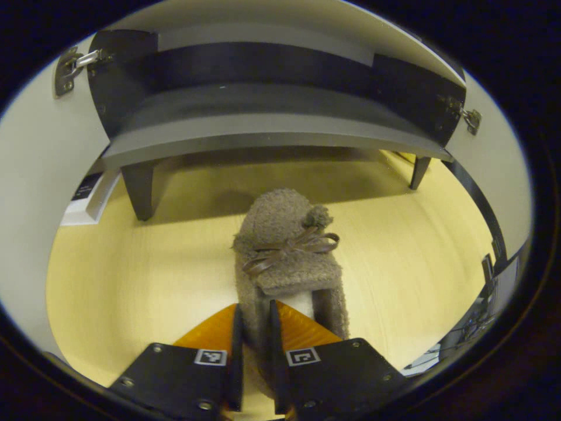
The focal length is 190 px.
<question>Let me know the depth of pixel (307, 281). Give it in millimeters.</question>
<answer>Somewhere near 114 millimeters.</answer>
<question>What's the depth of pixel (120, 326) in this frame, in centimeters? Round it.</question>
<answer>It's 10 centimeters away.</answer>
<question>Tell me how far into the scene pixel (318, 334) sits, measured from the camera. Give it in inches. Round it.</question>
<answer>3 inches or so.</answer>
